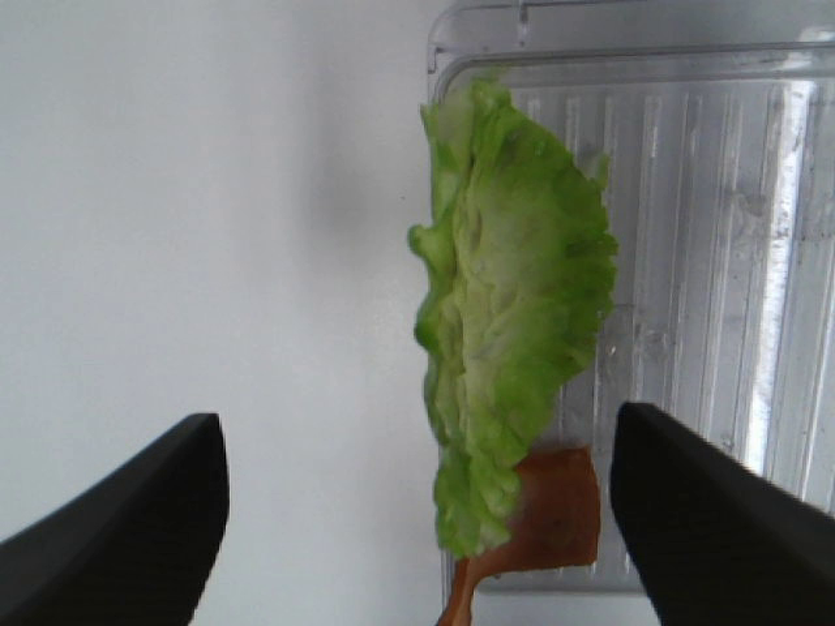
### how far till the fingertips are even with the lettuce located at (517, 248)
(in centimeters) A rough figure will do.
8

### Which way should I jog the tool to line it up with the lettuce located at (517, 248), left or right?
right

